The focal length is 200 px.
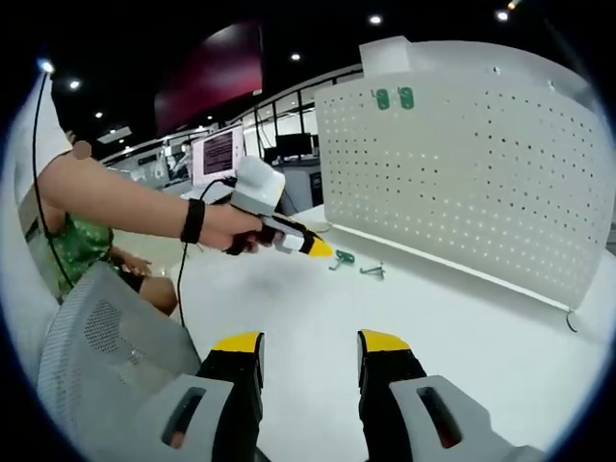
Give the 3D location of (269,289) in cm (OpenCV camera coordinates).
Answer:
(-7.3, 9.0, 34.8)

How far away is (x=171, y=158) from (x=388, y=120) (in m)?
6.198

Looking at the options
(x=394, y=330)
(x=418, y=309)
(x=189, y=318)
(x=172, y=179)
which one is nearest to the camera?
(x=394, y=330)

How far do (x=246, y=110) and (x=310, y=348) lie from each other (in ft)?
21.234

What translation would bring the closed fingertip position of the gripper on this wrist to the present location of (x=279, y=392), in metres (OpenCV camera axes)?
(-0.046, 0.115, 0.049)

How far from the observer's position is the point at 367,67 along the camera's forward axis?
1965 millimetres

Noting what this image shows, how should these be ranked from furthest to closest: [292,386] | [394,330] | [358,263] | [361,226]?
[361,226] → [358,263] → [394,330] → [292,386]

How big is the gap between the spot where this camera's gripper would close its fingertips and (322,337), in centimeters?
14.0

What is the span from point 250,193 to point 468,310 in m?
0.369

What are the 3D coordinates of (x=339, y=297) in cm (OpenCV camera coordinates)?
(4.5, 9.4, 31.2)

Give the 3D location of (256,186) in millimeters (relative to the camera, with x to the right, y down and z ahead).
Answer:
(-73, -70, 260)

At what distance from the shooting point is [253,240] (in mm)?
308

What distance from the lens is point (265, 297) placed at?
328 millimetres

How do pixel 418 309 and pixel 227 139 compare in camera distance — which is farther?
pixel 227 139

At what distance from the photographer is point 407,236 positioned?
1.310ft

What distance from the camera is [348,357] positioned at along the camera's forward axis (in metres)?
0.213

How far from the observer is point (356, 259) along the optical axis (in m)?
0.407

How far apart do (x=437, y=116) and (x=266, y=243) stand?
365 mm

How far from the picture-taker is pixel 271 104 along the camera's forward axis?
4.497 meters

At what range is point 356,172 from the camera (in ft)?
1.431

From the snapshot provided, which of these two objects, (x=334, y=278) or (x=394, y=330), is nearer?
(x=394, y=330)

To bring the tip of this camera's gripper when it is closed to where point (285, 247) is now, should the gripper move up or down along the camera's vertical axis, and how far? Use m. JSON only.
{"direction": "up", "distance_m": 0.041}

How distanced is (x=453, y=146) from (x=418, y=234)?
0.192 meters

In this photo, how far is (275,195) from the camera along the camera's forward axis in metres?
0.277

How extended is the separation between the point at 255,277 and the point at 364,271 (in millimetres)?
207

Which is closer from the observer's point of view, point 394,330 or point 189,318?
point 394,330

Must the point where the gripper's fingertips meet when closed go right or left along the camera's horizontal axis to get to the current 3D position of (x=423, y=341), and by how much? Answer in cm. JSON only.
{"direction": "right", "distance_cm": 13.5}
